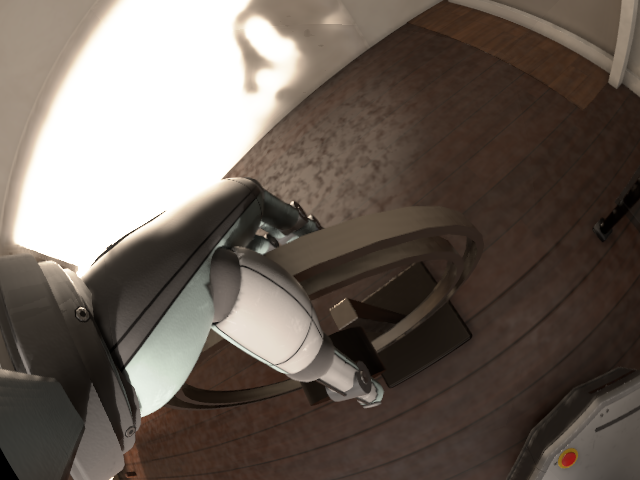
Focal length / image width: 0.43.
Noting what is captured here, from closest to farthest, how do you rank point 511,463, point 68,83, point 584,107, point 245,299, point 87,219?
1. point 245,299
2. point 511,463
3. point 584,107
4. point 68,83
5. point 87,219

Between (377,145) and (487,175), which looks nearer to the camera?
(487,175)

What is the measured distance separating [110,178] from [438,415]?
1885 mm

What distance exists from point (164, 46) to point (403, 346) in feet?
5.103

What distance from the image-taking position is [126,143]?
1.157 m

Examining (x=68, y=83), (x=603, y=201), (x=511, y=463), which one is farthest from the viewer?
(x=68, y=83)

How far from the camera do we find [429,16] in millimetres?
1170

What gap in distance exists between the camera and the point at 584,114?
61.1cm

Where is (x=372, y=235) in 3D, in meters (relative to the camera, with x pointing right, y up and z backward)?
(0.029, 0.003, -0.151)

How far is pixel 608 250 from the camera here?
497 millimetres

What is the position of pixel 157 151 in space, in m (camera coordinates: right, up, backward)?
(-0.903, 0.492, -1.289)

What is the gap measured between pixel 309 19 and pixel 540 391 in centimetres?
178.0

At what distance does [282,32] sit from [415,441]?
177.8 cm

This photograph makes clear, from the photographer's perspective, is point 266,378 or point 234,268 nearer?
point 234,268

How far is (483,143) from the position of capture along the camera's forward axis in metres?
0.828

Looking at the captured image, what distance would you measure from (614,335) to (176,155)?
2050 mm

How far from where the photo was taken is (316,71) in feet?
4.411

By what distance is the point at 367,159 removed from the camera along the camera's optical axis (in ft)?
3.537

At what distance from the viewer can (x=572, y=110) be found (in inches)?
25.32

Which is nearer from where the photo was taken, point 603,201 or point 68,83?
point 603,201

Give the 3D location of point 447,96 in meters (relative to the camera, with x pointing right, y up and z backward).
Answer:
(0.537, 0.604, -0.963)

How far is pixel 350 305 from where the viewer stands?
43.5cm

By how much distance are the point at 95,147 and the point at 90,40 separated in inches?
22.85
